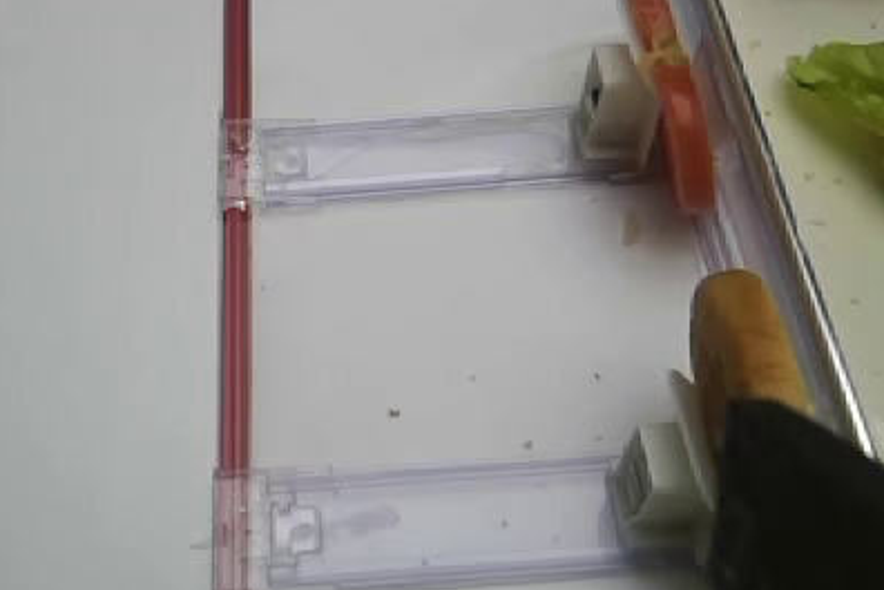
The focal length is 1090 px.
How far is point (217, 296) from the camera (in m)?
0.378
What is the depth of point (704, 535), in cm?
10.6
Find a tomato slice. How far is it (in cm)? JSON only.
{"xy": [681, 112], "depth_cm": 33.7}
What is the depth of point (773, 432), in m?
0.103
